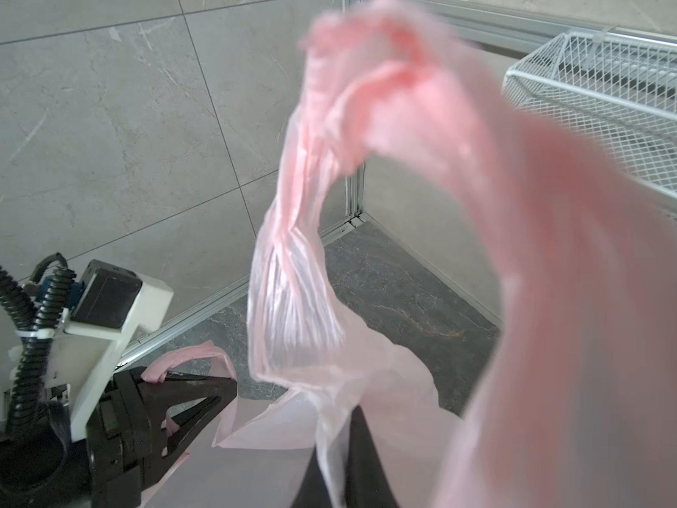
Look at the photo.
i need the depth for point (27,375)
Depth: 16.0 centimetres.
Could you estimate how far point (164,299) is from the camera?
About 19.6 centimetres from the camera.
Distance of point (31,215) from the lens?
The camera is 40.4 centimetres from point (31,215).
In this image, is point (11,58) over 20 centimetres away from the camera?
Yes.
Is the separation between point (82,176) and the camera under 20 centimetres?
No.
